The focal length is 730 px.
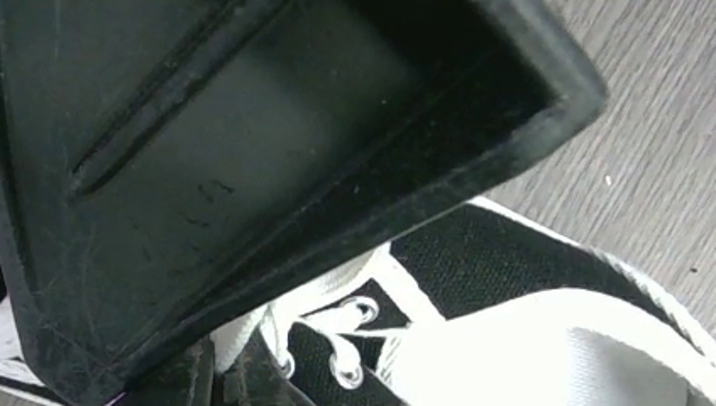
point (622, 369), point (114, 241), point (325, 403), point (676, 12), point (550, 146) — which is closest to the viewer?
point (550, 146)

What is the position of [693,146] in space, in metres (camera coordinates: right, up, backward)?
(0.100, 0.017, -0.243)

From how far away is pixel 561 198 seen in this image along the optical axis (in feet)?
0.765

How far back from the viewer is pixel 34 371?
0.314 ft

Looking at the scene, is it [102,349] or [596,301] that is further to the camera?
[596,301]

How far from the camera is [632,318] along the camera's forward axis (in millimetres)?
159

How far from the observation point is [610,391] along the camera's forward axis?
0.613ft

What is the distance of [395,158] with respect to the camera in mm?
73

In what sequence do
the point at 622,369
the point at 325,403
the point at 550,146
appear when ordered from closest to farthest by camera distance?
the point at 550,146 → the point at 325,403 → the point at 622,369

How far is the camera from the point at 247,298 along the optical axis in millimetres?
85

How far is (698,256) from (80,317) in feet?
0.687

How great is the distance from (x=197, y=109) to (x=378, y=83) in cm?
1.9

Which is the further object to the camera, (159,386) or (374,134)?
(159,386)

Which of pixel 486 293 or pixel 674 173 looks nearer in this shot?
pixel 486 293

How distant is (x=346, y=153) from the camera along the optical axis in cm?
7.7

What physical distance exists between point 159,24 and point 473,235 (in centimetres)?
10.0

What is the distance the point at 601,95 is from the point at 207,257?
4.7cm

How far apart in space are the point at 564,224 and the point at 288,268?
0.552ft

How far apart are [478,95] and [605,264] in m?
0.115

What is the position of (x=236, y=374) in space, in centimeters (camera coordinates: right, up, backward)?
(-1.8, -2.6, -10.7)

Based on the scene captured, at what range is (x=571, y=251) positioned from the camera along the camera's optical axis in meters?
0.169

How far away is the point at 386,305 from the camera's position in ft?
0.489

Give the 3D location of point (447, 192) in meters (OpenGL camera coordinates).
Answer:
(0.008, 0.001, -0.068)
